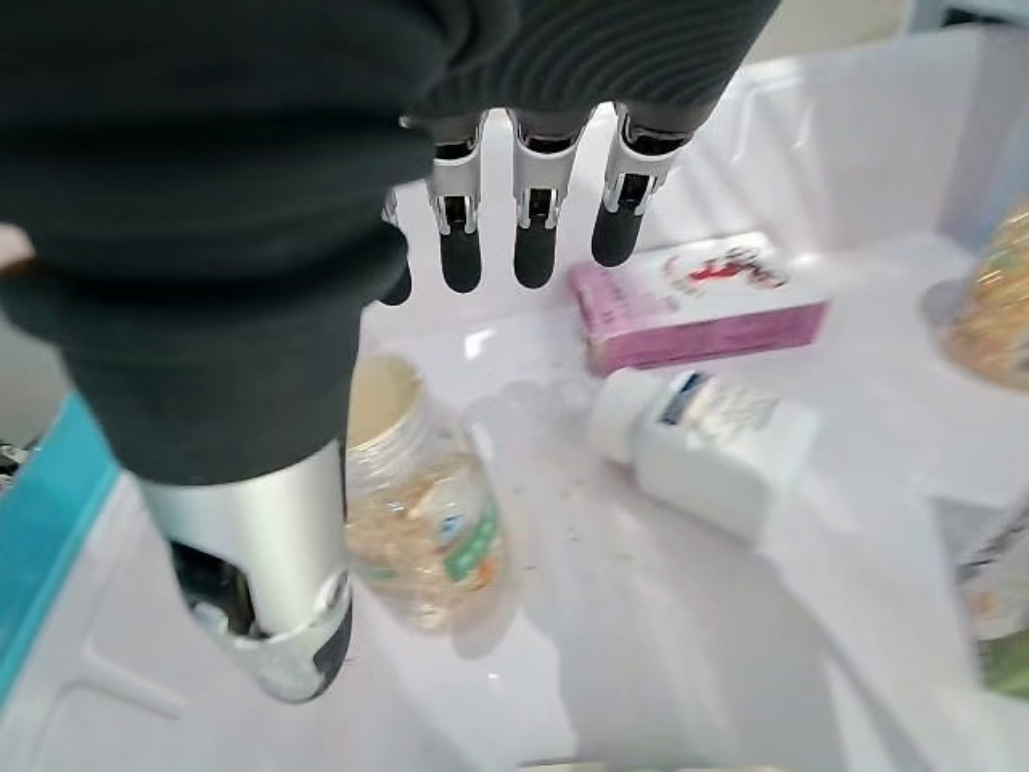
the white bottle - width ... 4.6 cm
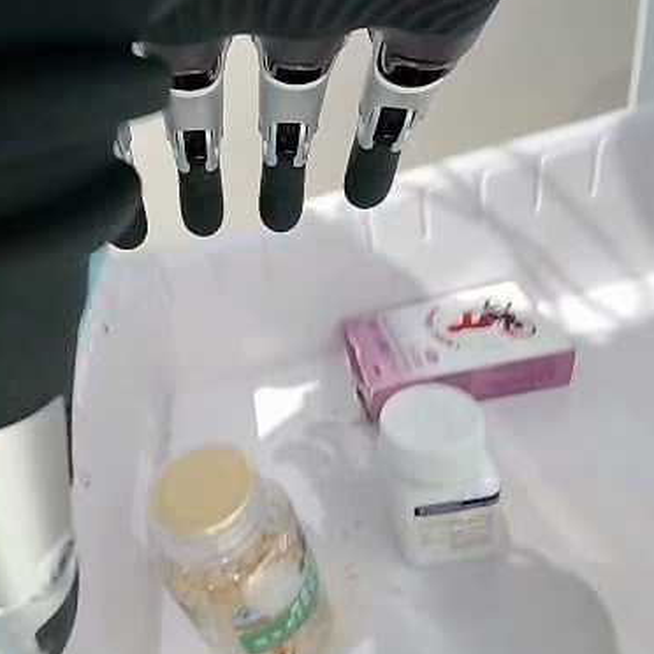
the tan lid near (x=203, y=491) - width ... 3.4 cm
